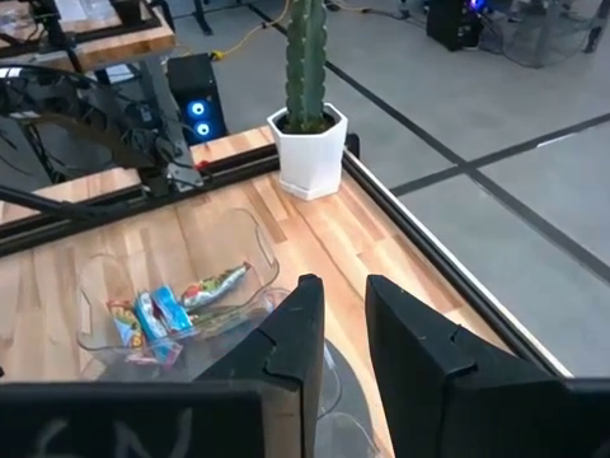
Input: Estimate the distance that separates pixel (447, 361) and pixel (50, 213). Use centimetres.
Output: The distance is about 82.6 centimetres.
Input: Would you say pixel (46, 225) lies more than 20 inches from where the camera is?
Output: yes
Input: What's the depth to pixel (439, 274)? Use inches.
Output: Close to 25.5 inches.
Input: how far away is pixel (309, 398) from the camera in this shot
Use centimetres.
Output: About 6.8 centimetres.
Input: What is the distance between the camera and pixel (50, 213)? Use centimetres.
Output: Roughly 73.8 centimetres.
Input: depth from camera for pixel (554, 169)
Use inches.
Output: I'd estimate 84.9 inches.
